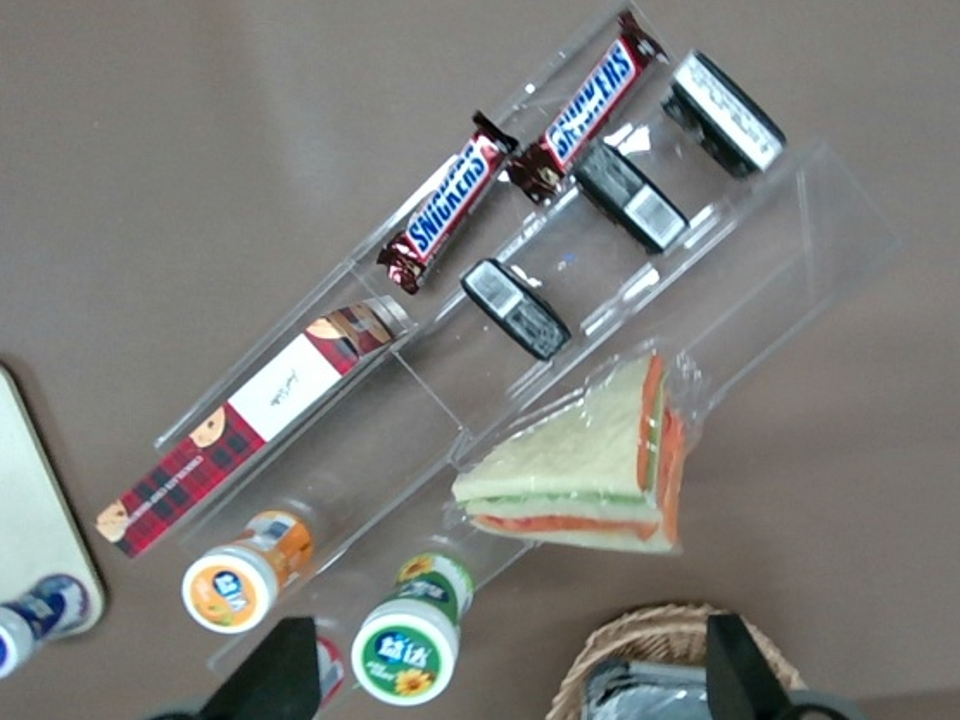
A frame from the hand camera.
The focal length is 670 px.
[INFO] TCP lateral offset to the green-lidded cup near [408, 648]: 72 millimetres to the left
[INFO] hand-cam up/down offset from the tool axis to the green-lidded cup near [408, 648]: 108 millimetres down
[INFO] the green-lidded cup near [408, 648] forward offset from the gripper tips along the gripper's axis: 187 millimetres
